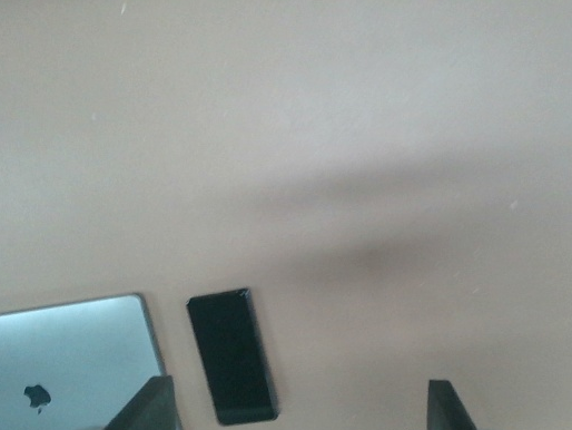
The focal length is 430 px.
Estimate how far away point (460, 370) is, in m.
0.478
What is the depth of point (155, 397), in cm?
13.3
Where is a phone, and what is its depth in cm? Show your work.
Pixel: (224, 320)
Endpoints: (203, 365), (263, 351)
Size in the image = sqrt((263 - 203)**2 + (365 - 351)**2) = 62 px
True size ~ 7.2 cm
Depth = focal length * true size / size in the image = 430 * 7.2 / 62 = 49.9 cm
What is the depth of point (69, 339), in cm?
48.9
